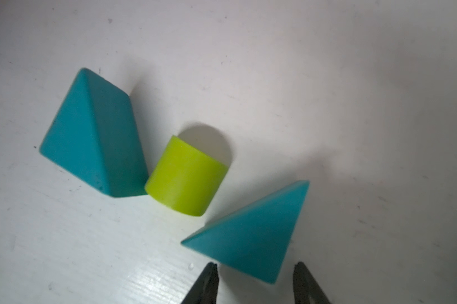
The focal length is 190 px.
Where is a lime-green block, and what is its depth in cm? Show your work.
Position in the image: (187, 177)
Endpoints: (157, 163), (214, 195)
Apparent size = √((214 - 157)² + (195 - 163)²) = 65 px
Actual size ≈ 3.1 cm
Depth = focal length · actual size / apparent size = 190 · 3.1 / 65 = 9.1 cm
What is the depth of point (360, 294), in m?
0.097
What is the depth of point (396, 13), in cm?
10.7
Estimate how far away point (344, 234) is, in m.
0.100
